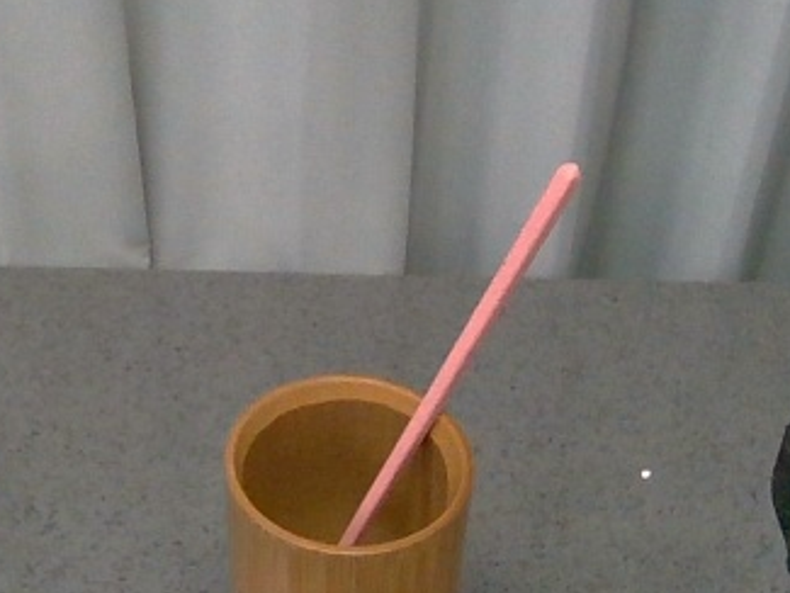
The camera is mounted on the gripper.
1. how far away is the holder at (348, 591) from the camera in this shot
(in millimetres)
291 millimetres
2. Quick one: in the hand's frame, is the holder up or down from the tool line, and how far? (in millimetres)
170 millimetres down
